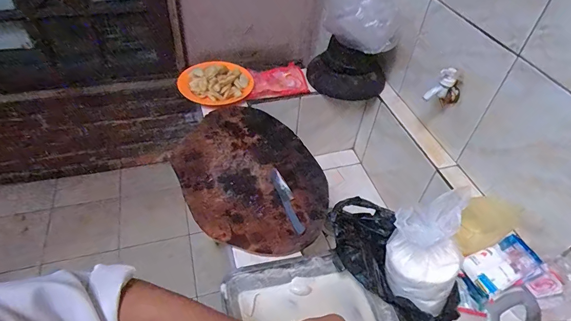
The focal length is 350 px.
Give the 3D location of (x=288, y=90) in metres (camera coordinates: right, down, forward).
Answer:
(0.009, -0.213, 1.080)

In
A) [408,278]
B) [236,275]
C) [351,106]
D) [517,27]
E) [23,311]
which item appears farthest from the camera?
[351,106]

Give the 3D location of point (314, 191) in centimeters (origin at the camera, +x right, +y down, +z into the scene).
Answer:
(6.6, 6.9, 79.3)

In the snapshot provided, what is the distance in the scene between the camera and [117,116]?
1.628 m

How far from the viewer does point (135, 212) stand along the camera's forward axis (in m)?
1.724

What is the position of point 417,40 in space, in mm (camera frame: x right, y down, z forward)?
(366, -331, 979)

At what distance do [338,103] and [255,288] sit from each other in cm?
68.6

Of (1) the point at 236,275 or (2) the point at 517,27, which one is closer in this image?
(1) the point at 236,275

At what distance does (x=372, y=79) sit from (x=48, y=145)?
152.5 centimetres

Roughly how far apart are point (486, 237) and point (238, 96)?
697 mm

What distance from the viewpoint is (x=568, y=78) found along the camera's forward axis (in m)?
0.618

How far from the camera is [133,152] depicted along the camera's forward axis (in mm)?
1794

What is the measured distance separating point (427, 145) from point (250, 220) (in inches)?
21.97

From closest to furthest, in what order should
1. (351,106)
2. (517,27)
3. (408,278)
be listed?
(408,278) → (517,27) → (351,106)

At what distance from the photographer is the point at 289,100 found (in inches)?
42.54

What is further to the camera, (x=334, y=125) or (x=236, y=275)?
(x=334, y=125)

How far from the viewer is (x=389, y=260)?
0.573m

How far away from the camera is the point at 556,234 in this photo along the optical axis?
0.675 metres

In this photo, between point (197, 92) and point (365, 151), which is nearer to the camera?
point (197, 92)

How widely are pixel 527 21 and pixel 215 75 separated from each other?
2.489ft

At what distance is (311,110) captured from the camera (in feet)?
3.728

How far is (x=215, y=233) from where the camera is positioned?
0.692 metres

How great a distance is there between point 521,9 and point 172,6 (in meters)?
0.863
